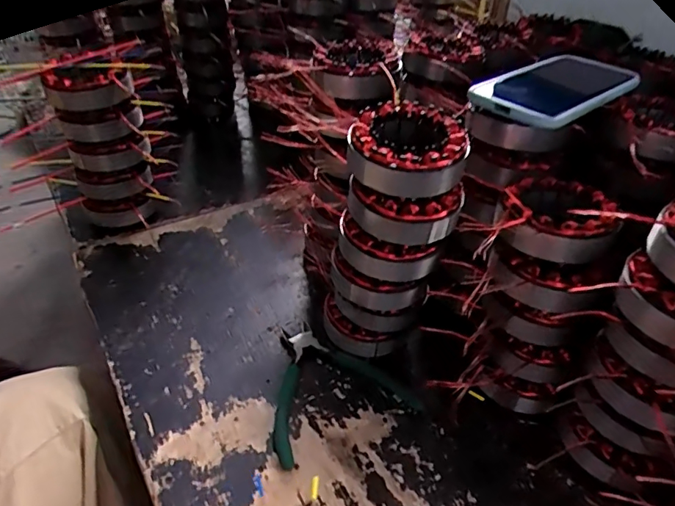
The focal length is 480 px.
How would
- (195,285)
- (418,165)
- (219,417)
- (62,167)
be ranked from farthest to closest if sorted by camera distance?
1. (62,167)
2. (195,285)
3. (219,417)
4. (418,165)

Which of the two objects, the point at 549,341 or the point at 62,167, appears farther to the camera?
the point at 62,167

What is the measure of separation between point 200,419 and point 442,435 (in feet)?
0.68

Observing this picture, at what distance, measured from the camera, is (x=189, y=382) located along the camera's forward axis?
0.44 metres

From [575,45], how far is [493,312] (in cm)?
37.3

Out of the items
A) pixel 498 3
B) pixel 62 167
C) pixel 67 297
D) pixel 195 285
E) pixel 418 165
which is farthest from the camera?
pixel 67 297

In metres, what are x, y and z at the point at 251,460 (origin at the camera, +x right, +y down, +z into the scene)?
(-0.069, 0.167, 0.383)

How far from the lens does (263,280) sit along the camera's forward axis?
0.57m

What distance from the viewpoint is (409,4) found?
1.27 meters

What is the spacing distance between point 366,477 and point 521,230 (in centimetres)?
22.6

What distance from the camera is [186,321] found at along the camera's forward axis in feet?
1.63

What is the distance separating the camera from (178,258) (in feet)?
1.89

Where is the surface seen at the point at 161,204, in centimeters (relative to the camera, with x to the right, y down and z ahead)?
(-23.2, -6.4, 63.3)

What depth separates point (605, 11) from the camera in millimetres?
597

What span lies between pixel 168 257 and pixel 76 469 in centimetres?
24.8

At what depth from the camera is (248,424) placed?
0.41m

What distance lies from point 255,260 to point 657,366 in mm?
415

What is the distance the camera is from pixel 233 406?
0.42m

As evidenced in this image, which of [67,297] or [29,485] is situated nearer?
[29,485]

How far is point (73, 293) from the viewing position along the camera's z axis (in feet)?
4.13

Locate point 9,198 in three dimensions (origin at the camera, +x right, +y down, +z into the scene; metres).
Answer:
(-0.406, -0.067, 0.592)

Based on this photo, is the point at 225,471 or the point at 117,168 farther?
the point at 117,168

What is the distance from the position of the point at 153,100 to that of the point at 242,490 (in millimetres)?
445
